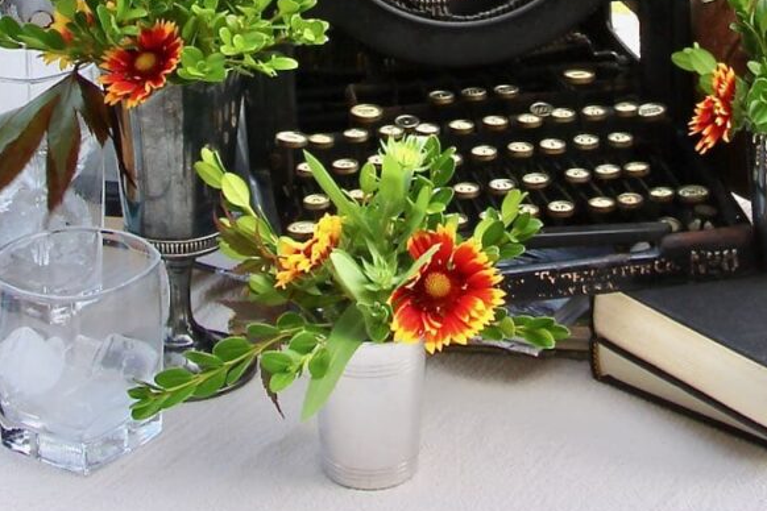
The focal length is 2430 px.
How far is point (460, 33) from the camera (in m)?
1.735
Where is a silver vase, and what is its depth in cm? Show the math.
Pixel: (177, 190)
Opposite edges: (177, 365), (179, 84)
Span in pixels = √((179 − 177)² + (365 − 84)²) = 281 px
Actual span ≈ 18.2 cm
Distance from the camera = focal length × actual span ÷ span in pixels = 2430 × 18.2 ÷ 281 = 157.4 cm
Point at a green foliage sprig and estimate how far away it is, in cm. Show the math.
Pixel: (341, 277)
Opposite edges: (131, 394), (515, 191)
Span in pixels = √((515 − 131)² + (394 − 191)²) = 434 px
Actual span ≈ 25.1 cm
Distance from the camera = focal length × actual span ÷ span in pixels = 2430 × 25.1 ÷ 434 = 140.5 cm
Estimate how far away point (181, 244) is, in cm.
157.9
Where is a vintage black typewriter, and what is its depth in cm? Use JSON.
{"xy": [514, 65], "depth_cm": 180.0}
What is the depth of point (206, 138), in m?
1.572
